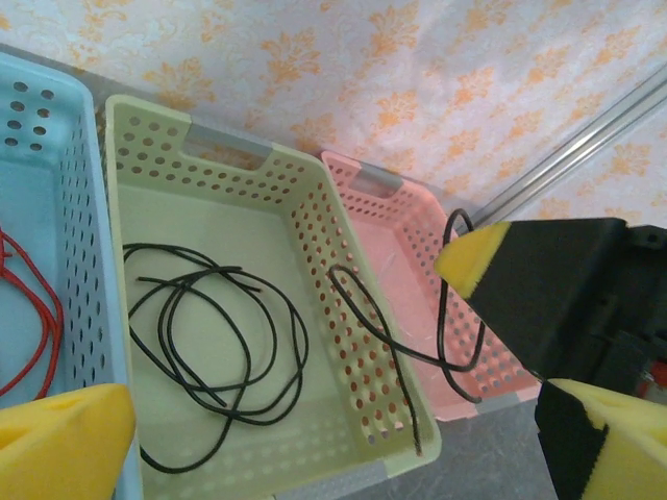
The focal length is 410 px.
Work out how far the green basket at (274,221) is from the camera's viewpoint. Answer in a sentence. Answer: It's 452 mm away.
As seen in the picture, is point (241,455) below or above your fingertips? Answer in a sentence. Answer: Point (241,455) appears below the fingertips in the picture.
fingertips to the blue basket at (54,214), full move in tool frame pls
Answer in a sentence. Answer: You'd move 207 mm left, 34 mm down and 210 mm forward.
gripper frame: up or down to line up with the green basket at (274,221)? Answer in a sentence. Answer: It's down.
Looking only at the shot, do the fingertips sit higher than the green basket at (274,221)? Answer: No.
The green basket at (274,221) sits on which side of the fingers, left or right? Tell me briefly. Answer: Left, as far as I can tell.
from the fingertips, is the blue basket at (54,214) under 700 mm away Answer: Yes.
